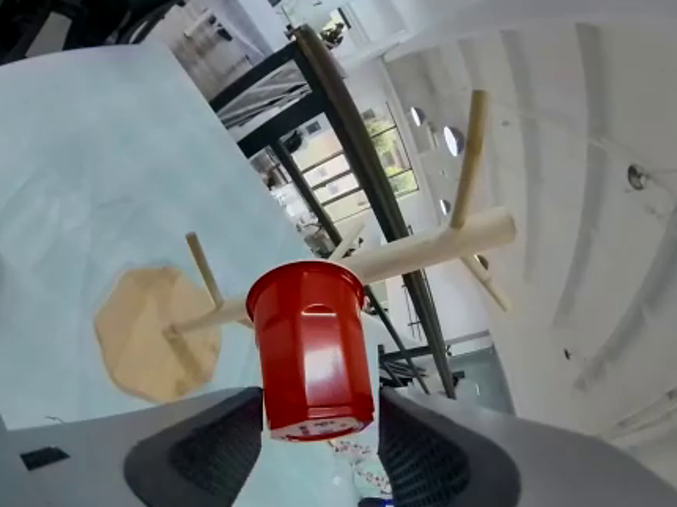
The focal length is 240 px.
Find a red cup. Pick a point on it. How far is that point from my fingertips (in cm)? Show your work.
Where the fingertips would meet: pixel (305, 384), depth ≈ 10.7 cm
Red cup: pixel (304, 307), depth ≈ 10.2 cm
Ahead = object depth - fingertip depth = 10.2 - 10.7 = -0.5 cm
Right of the fingertips ≈ 0.0 cm
Down from the fingertips ≈ -3.8 cm
Distance = sqrt(ahead^2 + right^2 + down^2) = sqrt((-0.5)^2 + 0.0^2 + (-3.8)^2) = 3.8 cm
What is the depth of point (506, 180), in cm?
415.5
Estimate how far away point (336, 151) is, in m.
6.001
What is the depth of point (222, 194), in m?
0.421
